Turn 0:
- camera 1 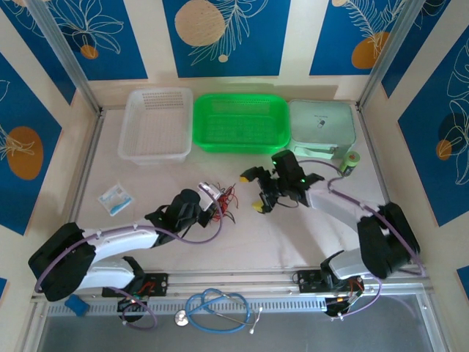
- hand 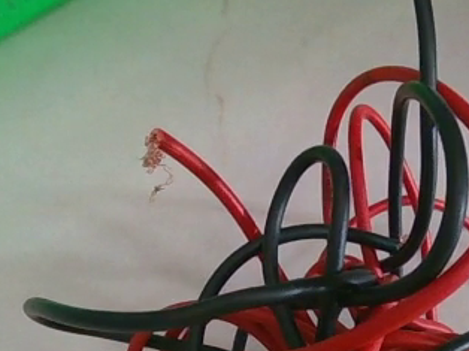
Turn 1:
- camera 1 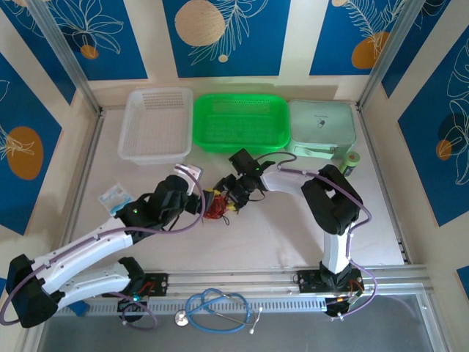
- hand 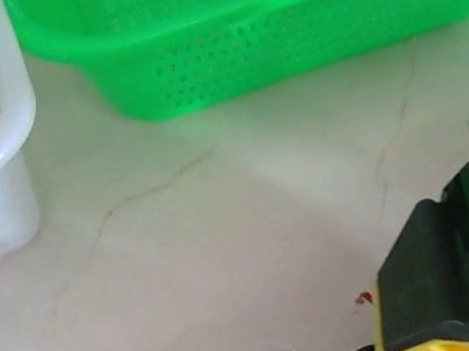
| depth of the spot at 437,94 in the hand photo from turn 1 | 363 mm. |
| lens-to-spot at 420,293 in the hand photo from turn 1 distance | 186 mm. |
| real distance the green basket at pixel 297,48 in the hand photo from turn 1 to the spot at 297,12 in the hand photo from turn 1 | 35 mm. |
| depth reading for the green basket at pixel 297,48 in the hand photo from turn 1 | 351 mm. |
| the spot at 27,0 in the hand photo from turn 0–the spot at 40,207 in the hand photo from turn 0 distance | 100 mm. |
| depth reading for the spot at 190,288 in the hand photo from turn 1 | 313 mm. |
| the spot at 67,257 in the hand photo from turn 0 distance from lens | 216 mm. |
